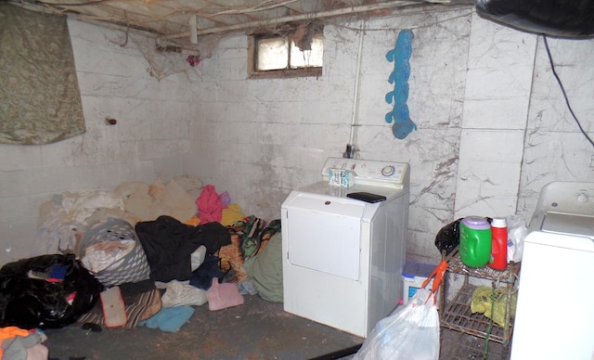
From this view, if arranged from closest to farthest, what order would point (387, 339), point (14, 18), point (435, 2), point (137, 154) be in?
1. point (387, 339)
2. point (435, 2)
3. point (14, 18)
4. point (137, 154)

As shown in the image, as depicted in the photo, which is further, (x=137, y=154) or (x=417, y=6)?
(x=137, y=154)

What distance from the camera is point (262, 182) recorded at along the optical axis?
3.61m

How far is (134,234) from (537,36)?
314 centimetres

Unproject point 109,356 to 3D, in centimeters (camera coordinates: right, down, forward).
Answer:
(-113, 106, 219)

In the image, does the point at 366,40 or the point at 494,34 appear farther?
the point at 366,40

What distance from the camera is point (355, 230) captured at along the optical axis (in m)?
2.19

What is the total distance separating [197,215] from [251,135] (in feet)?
3.25

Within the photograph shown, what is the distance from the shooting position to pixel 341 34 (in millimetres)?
2910

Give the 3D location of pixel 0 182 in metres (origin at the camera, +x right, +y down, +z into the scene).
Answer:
(-2.32, 0.02, 2.85)

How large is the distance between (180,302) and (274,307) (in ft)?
2.27

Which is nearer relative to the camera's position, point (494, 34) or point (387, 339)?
point (387, 339)

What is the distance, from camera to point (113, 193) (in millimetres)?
3340

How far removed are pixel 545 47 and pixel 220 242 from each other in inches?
107

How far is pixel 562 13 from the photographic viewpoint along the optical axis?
1504 mm

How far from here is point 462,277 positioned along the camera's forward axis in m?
2.67

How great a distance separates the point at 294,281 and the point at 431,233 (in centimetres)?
109

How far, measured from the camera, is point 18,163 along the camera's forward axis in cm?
292

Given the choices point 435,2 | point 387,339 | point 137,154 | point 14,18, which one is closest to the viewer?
point 387,339

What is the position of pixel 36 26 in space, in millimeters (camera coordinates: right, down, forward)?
(-2045, -1206, 2857)

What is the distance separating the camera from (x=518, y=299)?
1.43m

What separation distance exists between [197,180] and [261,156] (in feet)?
2.81

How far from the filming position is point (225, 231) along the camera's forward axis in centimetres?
324
